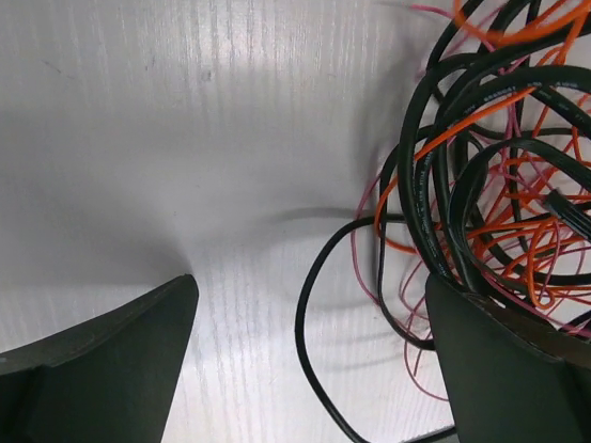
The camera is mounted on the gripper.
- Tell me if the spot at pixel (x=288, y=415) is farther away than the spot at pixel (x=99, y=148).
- Yes
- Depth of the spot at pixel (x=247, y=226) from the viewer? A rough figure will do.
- Approximately 0.15 meters
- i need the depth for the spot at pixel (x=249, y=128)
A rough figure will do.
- Approximately 0.14 meters
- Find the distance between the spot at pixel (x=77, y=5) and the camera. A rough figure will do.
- Approximately 0.11 meters
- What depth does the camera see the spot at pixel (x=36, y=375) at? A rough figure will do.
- Approximately 0.07 meters
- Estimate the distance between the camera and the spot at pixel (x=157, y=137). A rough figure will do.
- Approximately 0.13 meters
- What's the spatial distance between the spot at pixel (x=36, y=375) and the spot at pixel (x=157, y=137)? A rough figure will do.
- Approximately 0.08 meters
